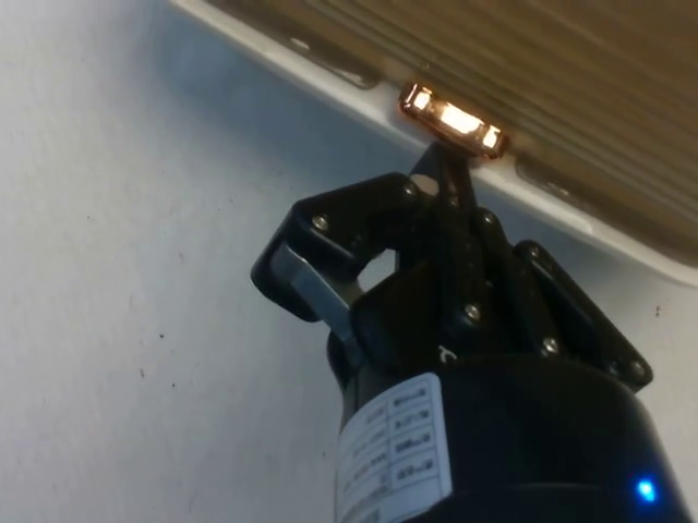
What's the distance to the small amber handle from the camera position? The range from the camera to the small amber handle is 23.3 cm.
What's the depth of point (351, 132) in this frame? From the lens, point (351, 132) is about 37.7 cm away.
